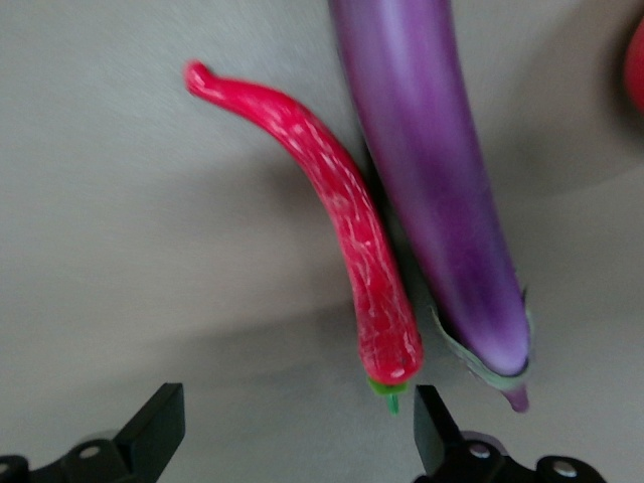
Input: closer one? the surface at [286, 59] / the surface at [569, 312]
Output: surface at [286, 59]
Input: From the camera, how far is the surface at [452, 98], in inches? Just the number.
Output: 5.4
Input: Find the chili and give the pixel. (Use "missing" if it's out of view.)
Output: [342, 221]
